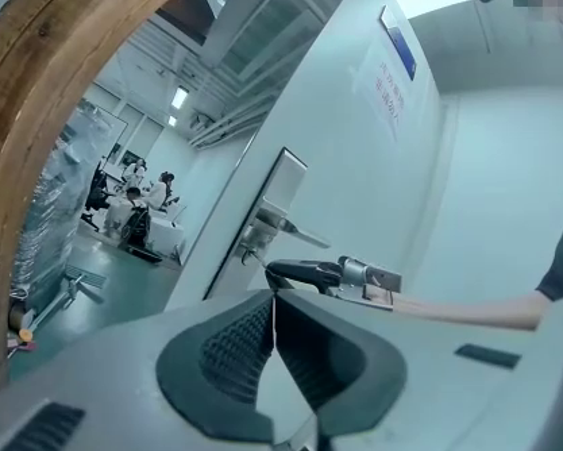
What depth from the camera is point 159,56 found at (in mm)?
2052

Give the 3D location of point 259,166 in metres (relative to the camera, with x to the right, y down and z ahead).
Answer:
(-0.039, -0.106, 0.355)

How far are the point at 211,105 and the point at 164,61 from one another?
1130 millimetres

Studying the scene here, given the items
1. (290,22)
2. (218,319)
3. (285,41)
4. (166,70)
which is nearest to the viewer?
(218,319)

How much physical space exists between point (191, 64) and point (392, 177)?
9.711 ft

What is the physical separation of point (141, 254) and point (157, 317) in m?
2.828

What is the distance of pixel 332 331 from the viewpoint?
0.074 m

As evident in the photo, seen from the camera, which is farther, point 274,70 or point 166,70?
point 166,70

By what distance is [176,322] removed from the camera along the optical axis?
71mm

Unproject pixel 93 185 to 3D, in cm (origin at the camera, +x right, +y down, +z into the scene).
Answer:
(-264.7, -45.1, 219.6)

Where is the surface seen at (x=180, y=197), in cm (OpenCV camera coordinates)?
(-195.3, -48.9, 364.0)

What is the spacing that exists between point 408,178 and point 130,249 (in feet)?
9.424

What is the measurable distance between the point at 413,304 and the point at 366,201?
0.375 metres

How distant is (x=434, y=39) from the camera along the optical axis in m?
0.868

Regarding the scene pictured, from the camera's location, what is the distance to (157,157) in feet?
10.646

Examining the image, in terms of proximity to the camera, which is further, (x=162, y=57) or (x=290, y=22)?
(x=162, y=57)

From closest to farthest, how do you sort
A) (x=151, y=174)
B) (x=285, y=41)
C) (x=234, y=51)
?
(x=285, y=41) < (x=234, y=51) < (x=151, y=174)

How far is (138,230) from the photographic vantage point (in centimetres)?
239.1

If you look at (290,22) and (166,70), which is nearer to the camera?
(290,22)

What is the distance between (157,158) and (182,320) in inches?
161.13

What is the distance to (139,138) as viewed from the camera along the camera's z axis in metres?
3.228

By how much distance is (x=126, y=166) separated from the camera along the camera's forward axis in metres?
3.272

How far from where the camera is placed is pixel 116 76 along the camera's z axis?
2.920 meters
